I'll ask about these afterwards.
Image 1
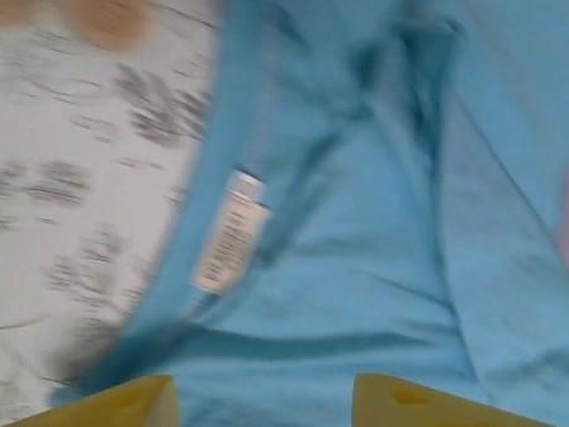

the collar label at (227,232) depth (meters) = 0.19
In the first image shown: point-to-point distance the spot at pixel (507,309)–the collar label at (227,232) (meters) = 0.13
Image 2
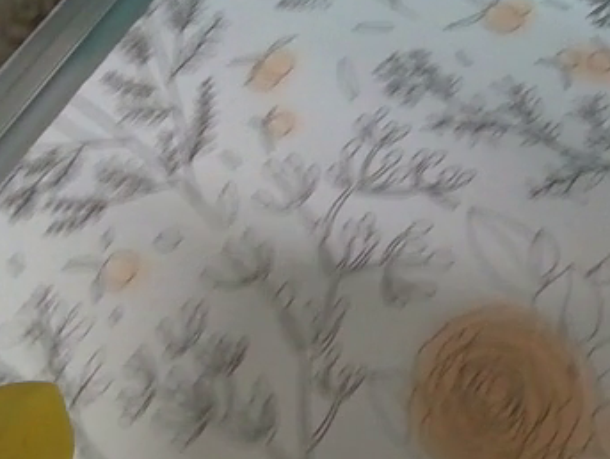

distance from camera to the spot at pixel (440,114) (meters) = 0.18
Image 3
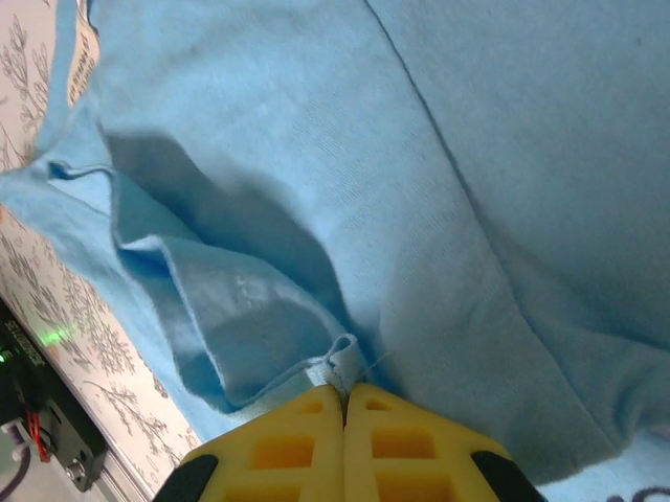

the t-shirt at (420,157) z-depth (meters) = 0.08
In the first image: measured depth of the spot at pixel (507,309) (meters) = 0.23
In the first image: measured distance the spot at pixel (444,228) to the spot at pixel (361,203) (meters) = 0.04
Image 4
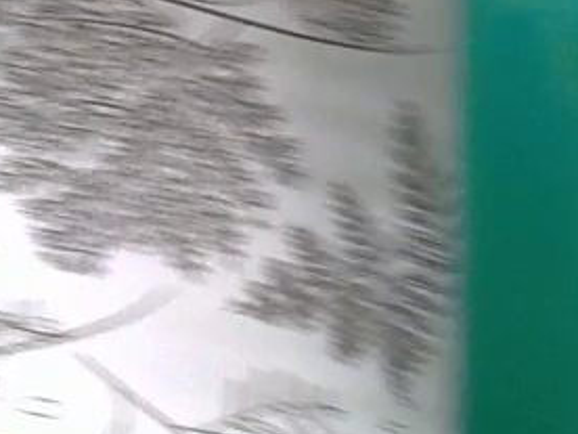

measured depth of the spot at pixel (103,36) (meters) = 0.17
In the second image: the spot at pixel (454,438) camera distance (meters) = 0.15
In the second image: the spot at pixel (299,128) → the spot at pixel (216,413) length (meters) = 0.07
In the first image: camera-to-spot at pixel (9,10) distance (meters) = 0.16
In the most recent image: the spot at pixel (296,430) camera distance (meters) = 0.17
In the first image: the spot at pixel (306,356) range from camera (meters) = 0.21
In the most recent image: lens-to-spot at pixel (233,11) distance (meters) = 0.16
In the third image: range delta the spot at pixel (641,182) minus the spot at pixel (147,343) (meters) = -0.11
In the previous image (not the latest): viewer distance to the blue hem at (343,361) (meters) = 0.09
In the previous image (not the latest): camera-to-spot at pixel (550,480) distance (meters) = 0.08
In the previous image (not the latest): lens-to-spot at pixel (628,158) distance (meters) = 0.07
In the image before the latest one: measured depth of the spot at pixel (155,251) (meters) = 0.11
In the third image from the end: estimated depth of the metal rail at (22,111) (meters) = 0.22
